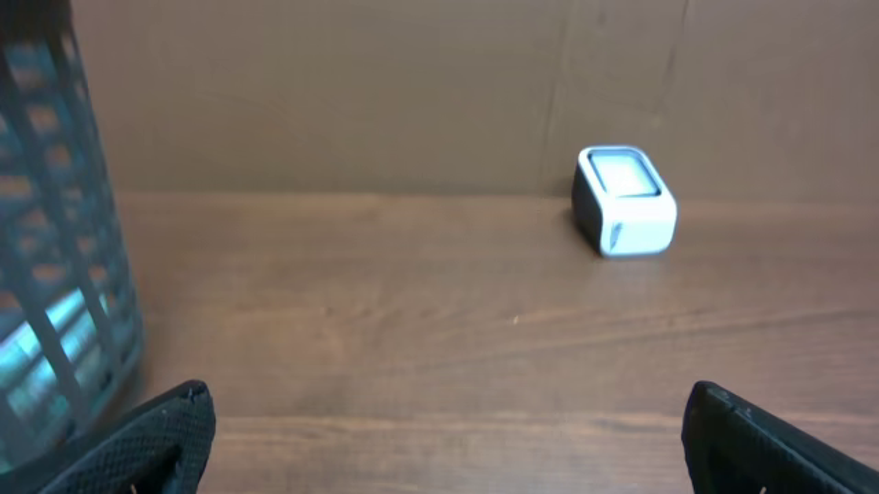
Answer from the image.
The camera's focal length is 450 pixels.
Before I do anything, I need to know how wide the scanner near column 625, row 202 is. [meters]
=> 0.118 m
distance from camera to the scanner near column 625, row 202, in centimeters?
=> 49.5 cm
